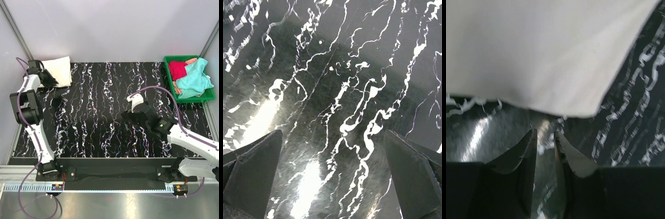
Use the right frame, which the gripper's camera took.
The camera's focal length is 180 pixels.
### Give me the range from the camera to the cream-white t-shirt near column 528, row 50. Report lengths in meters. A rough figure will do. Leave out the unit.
0.17

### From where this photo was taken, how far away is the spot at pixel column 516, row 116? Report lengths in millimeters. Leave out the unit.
193

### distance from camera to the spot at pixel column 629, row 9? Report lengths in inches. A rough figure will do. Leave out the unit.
9

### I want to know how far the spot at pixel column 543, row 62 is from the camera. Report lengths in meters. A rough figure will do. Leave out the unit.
0.18

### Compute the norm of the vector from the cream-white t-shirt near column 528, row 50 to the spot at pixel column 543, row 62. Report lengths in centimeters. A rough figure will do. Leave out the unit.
2

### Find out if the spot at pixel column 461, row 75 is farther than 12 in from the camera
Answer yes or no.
no

